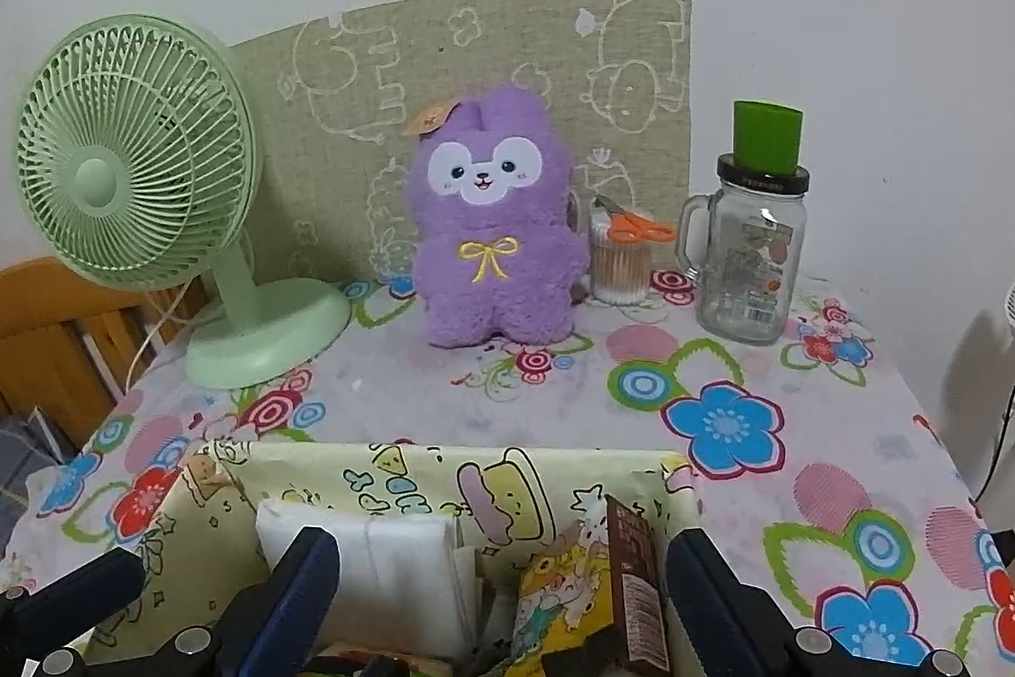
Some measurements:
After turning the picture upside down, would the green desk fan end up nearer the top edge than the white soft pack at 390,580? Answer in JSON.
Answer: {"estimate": "no"}
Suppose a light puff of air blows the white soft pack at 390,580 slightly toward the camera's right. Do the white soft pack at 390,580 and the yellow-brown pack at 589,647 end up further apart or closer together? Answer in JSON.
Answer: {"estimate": "closer together"}
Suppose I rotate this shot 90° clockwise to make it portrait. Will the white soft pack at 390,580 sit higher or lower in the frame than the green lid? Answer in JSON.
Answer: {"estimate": "higher"}
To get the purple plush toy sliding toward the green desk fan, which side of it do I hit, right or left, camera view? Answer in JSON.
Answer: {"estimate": "right"}
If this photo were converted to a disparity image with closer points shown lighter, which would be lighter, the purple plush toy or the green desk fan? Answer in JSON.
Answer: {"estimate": "the green desk fan"}
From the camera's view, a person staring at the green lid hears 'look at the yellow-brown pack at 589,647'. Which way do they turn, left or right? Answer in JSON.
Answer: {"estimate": "left"}
